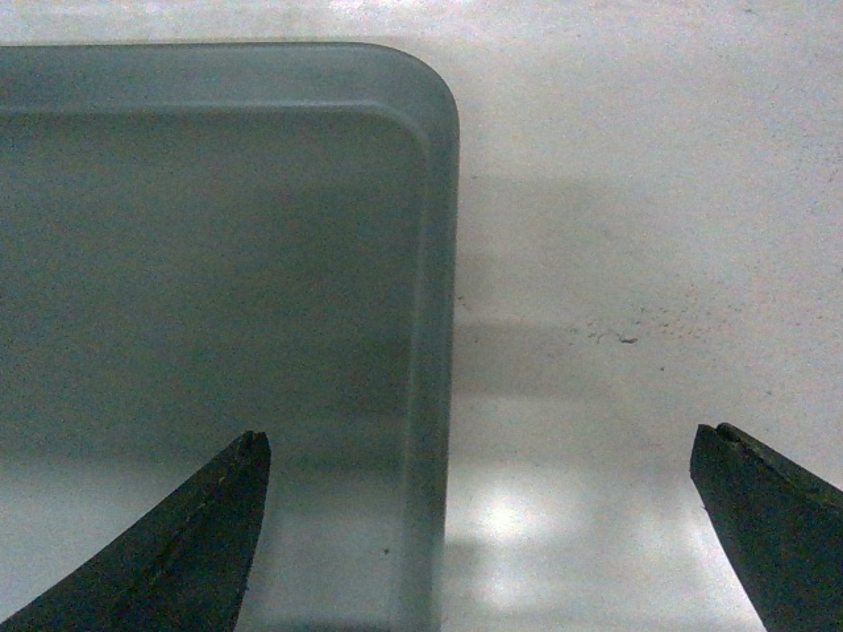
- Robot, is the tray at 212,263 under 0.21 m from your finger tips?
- Yes.
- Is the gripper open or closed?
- It is open.
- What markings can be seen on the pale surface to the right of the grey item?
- It has small dark specks and scuff-like marks scattered across it.
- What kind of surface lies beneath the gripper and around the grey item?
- It is a pale, slightly shiny flat surface that reflects some light.
